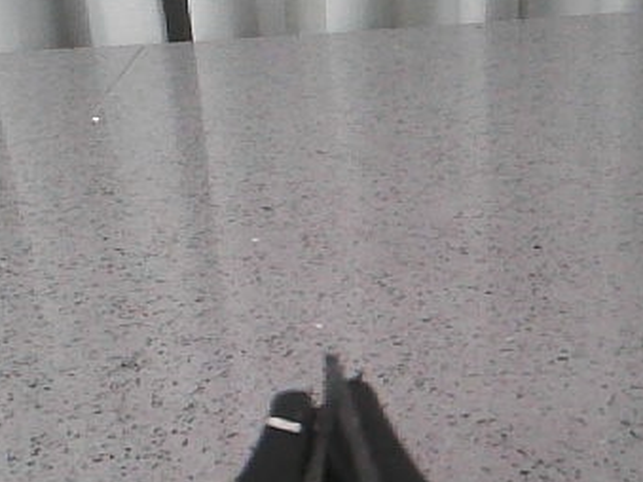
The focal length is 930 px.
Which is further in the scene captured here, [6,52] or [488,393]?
[6,52]

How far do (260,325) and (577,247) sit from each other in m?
0.134

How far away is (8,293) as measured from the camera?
37.4 cm

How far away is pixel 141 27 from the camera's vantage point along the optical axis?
30.09 inches

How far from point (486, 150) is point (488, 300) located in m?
0.158

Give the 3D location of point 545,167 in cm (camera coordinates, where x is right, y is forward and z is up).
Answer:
(11.0, 45.9, 3.6)

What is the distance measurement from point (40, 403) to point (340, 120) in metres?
0.289

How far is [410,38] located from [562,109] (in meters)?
0.212

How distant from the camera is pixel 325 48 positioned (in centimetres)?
70.7

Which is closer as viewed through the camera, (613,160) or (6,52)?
(613,160)

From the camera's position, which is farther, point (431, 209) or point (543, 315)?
point (431, 209)

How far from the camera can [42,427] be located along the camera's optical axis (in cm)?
29.2

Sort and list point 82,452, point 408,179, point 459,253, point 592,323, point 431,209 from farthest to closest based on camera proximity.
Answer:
point 408,179, point 431,209, point 459,253, point 592,323, point 82,452

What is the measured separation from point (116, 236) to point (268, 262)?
3.11 inches

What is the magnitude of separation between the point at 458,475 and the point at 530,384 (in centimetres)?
4.9

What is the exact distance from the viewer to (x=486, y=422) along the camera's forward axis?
11.02 inches

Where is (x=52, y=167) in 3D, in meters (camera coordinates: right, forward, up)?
(-0.146, 0.504, 0.040)

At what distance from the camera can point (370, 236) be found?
40.2cm

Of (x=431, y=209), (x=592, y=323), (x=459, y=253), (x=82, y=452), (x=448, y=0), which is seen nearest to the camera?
(x=82, y=452)

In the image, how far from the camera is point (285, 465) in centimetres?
9.3

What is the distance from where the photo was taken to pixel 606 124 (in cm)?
51.0

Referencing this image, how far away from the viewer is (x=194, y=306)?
35.5cm

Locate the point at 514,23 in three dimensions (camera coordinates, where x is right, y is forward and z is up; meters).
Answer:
(0.154, 0.740, 0.173)
